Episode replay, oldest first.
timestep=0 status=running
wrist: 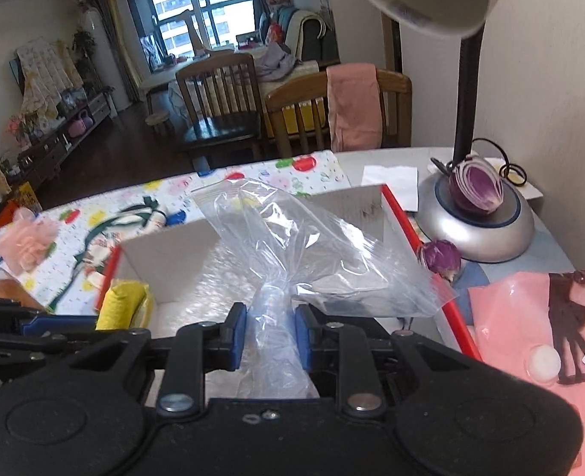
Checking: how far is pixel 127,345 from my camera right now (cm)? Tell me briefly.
I'd estimate 7.7 centimeters.
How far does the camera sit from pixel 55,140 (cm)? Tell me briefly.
Close to 268.5 centimeters.
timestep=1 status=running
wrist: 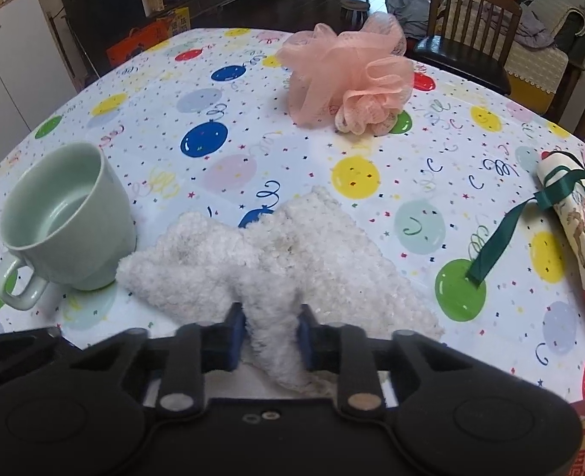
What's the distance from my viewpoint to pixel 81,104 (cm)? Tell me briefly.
Somewhere near 34.8 centimeters.
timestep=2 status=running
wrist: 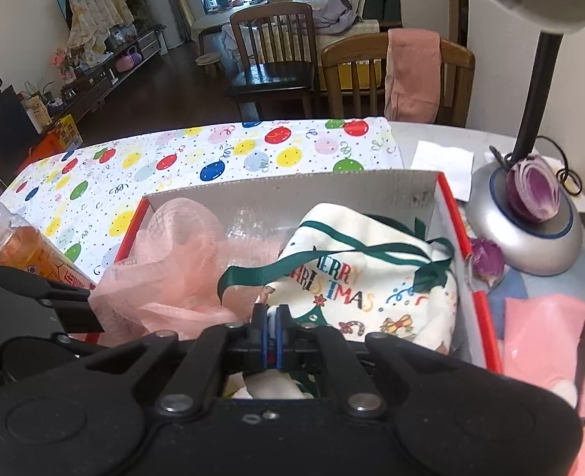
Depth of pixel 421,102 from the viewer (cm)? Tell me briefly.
About 82.4 centimeters from the camera.
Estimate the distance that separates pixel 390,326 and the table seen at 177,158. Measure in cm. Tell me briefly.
About 46.2 centimeters.
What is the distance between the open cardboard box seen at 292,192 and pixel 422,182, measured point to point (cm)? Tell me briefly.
It comes to 11.7 centimeters.
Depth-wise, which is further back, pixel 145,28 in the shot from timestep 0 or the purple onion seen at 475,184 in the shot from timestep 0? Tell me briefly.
Probably pixel 145,28 in the shot from timestep 0.
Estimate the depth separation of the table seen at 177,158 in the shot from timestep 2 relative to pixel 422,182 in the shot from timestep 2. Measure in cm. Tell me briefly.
The gap is 25.6 centimeters.
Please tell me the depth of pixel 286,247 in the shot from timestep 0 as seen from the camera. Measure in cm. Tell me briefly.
It's roughly 17.4 centimeters from the lens.
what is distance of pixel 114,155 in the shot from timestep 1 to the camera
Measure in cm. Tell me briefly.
27.6 centimeters.
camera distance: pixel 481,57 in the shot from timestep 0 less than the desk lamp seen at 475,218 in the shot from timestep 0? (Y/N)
N
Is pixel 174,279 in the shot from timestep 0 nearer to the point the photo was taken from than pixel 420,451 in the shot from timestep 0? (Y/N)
N
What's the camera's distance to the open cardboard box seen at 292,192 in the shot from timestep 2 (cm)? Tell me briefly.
It's about 28.3 centimeters away.
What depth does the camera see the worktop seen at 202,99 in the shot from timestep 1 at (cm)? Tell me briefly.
Somewhere near 32.3 centimeters.
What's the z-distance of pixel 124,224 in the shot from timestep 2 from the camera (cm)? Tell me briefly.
About 43.1 centimeters.
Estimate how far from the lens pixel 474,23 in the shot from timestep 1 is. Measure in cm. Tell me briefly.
Looks like 110.3 centimeters.
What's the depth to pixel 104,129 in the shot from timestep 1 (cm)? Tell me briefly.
I'd estimate 30.4 centimeters.
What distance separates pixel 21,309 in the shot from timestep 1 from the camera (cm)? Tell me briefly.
14.3 centimeters from the camera.
